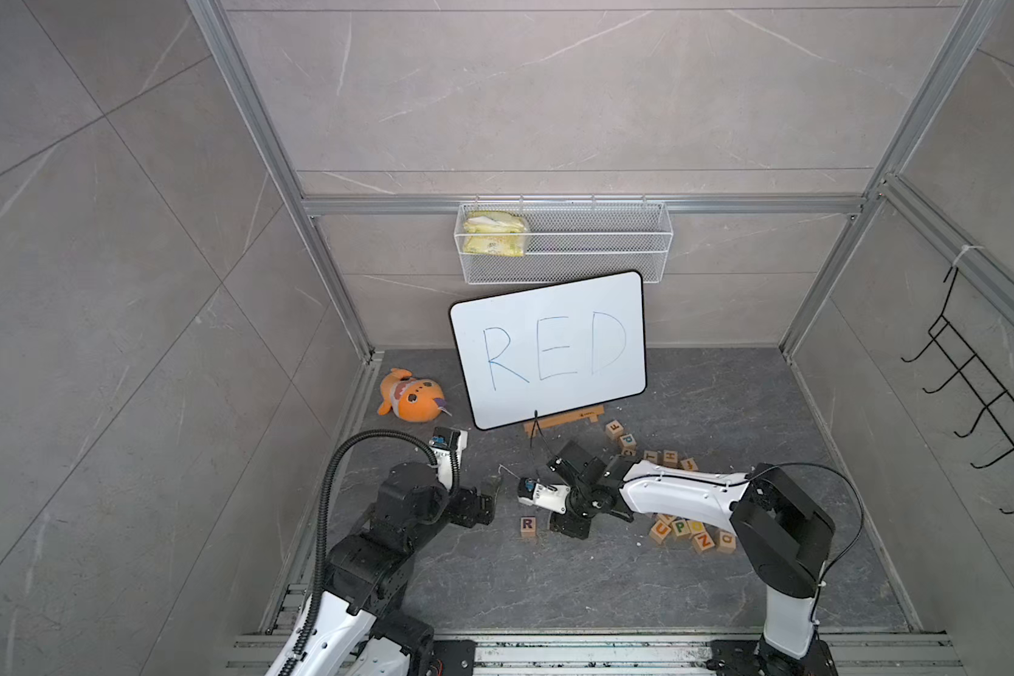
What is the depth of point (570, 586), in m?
0.837
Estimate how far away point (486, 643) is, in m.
0.785
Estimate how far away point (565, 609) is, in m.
0.813
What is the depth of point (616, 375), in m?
1.020
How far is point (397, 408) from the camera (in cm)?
102.2
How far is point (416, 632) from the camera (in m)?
0.665
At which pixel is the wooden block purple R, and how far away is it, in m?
(529, 526), 0.882 m
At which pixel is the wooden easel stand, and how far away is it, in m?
(593, 414), 1.038 m
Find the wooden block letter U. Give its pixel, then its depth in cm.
(660, 531), 87.5 cm
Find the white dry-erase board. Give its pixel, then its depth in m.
(534, 353), 0.953 m
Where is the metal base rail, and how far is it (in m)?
(468, 672), 0.745 m
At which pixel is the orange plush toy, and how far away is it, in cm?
(416, 400), 101.5 cm
